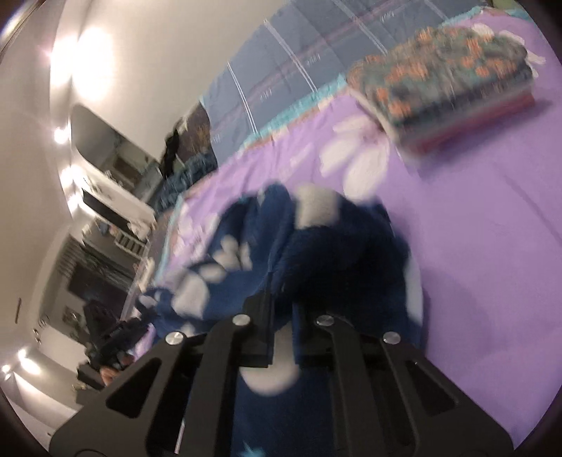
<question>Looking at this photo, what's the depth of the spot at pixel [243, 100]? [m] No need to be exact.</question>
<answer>0.86 meters</answer>
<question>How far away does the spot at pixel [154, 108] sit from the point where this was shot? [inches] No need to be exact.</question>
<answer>50 inches</answer>
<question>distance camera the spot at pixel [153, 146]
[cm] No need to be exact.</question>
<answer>162 centimeters</answer>
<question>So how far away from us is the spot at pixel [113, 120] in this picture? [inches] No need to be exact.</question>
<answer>56 inches</answer>
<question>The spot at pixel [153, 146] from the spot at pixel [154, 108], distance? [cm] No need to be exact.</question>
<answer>43 centimeters</answer>
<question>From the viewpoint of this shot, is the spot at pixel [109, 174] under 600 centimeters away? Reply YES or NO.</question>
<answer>YES</answer>
